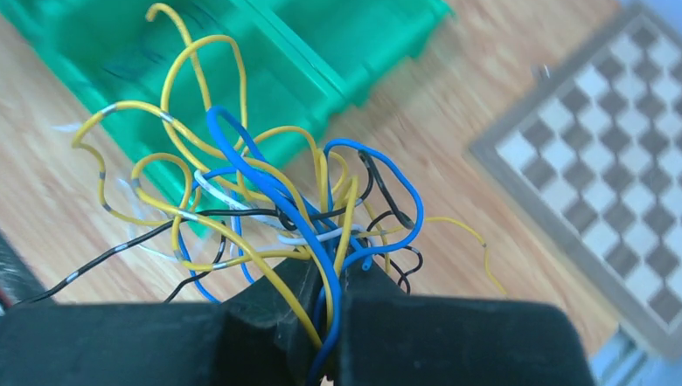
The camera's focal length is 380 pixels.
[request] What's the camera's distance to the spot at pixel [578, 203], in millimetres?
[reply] 381
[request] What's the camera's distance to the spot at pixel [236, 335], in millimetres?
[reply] 39
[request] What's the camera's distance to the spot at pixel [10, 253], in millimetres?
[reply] 373
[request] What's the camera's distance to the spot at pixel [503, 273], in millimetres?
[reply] 387
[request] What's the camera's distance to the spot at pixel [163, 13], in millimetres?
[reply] 418
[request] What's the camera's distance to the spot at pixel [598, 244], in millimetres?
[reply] 373
